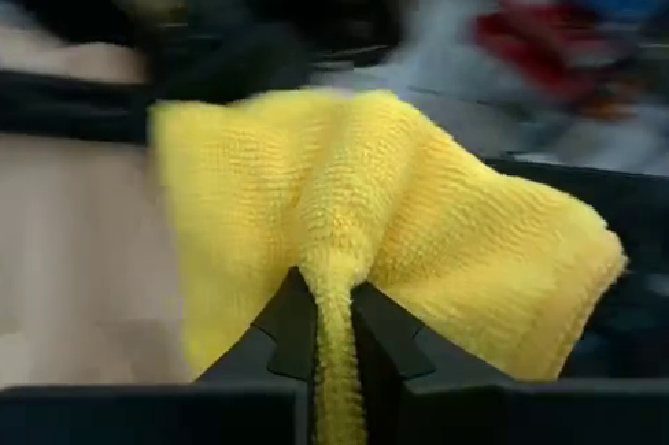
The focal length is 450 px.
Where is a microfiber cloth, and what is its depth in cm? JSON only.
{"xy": [320, 181], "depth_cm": 9.8}
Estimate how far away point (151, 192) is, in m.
0.41
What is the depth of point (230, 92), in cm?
14.3
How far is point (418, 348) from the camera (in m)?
0.07
